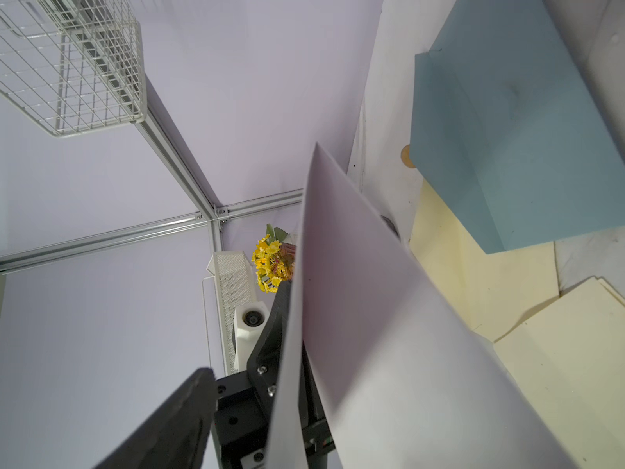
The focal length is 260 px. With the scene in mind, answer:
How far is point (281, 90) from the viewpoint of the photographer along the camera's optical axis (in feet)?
1.54

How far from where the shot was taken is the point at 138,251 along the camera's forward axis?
71.9 centimetres

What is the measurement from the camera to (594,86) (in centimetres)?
16.0

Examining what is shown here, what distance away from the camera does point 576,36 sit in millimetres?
162

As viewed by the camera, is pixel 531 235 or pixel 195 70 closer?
pixel 531 235

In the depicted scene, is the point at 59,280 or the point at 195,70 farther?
the point at 59,280

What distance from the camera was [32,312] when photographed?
0.67 meters

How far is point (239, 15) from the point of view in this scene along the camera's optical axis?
35.2cm

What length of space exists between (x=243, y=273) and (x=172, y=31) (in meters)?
0.43

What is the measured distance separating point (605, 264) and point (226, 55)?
481 millimetres

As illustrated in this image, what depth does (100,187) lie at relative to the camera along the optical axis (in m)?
0.56

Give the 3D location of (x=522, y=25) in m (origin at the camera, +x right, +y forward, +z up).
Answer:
(0.155, 0.188, 0.143)

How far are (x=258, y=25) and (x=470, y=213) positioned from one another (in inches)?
14.38

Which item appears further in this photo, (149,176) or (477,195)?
(149,176)

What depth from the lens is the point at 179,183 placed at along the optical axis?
57.1 centimetres

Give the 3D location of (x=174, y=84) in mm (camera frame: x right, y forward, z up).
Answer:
(-219, 414, 222)

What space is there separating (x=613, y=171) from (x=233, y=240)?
28.41 inches
